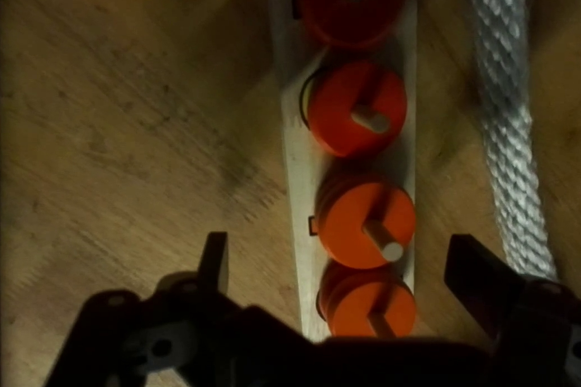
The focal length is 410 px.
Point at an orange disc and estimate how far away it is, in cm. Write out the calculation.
Location: (363, 86)
Edges: (308, 115), (406, 101)
Size in the image = sqrt((406 - 308)^2 + (115 - 101)^2) = 99 px
True size ≈ 3.6 cm
Depth = focal length * true size / size in the image = 410 * 3.6 / 99 = 14.9 cm
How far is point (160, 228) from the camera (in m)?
0.178
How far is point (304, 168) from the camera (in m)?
0.160
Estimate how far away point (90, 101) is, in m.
0.158
